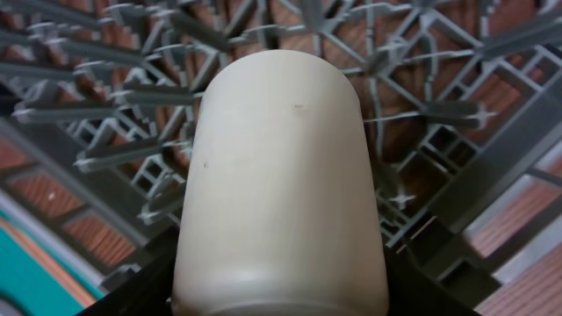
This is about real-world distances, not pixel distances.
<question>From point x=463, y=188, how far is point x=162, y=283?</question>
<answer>20.8 centimeters.</answer>
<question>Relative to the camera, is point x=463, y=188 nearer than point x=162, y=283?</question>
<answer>No.</answer>
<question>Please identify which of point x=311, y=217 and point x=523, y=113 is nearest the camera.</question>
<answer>Point x=311, y=217.</answer>
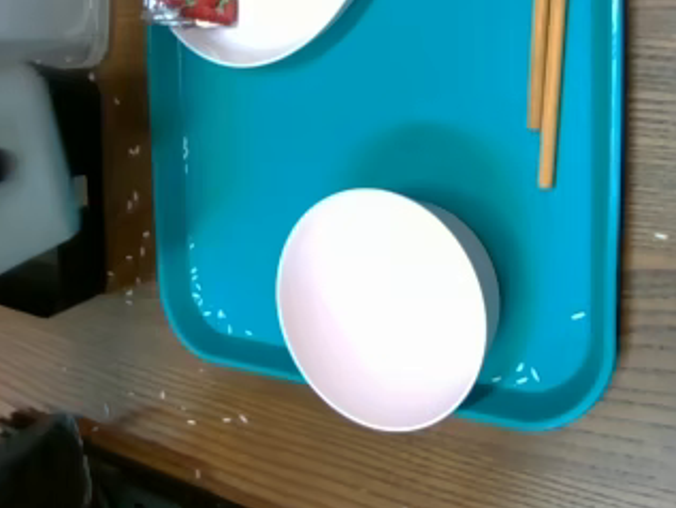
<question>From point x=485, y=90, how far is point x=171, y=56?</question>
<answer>22.6 centimeters.</answer>
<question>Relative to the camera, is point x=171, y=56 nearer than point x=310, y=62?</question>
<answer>No.</answer>
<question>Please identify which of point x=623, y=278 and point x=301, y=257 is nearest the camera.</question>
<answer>Point x=623, y=278.</answer>
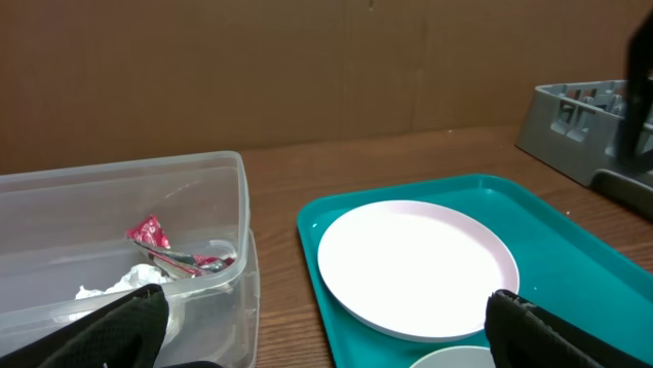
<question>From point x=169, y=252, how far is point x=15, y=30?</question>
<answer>41.9 centimeters.</answer>
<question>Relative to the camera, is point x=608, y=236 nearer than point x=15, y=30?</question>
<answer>Yes.</answer>
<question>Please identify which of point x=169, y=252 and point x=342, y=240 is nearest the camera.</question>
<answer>Point x=169, y=252.</answer>
